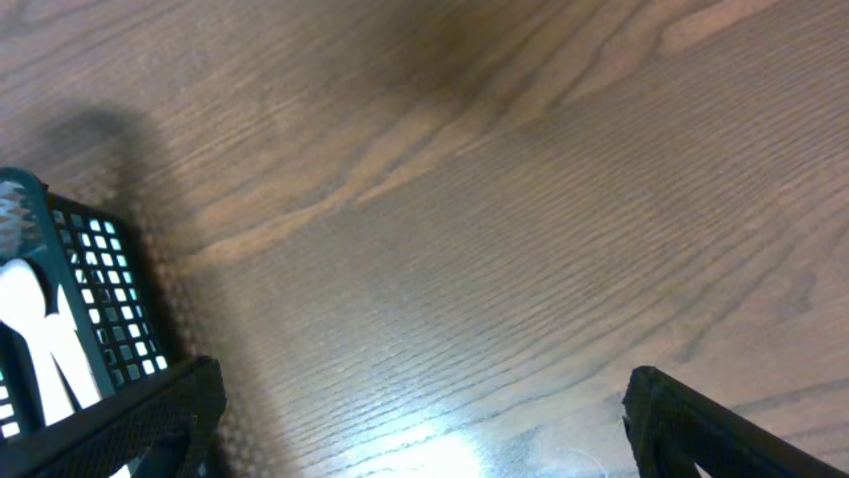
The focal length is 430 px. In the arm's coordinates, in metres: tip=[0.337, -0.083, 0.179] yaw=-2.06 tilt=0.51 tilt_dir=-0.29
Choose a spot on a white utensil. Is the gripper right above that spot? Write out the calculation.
White utensil: at (21, 298)
Going straight down, the gripper lands at: (454, 309)
Offset right in the image ≈ -0.302 m
Offset up in the image ≈ 0.006 m
Image right, in the arm's axes = (cos(yaw), sin(yaw)) = (cos(-2.06), sin(-2.06)) = (-0.470, -0.883)
Image up, in the arm's axes = (-sin(yaw), cos(yaw)) = (0.883, -0.470)
Move = offset right × image right + offset up × image up = -0.302 × (-0.470, -0.883) + 0.006 × (0.883, -0.470) = (0.147, 0.264) m
Goal = tip + move = (0.337, -0.083) + (0.147, 0.264) = (0.484, 0.181) m
Length of the move = √(0.147² + 0.264²) = 0.302 m
Lined up (within 0.02 m)? 0.302 ≥ 0.02, so no
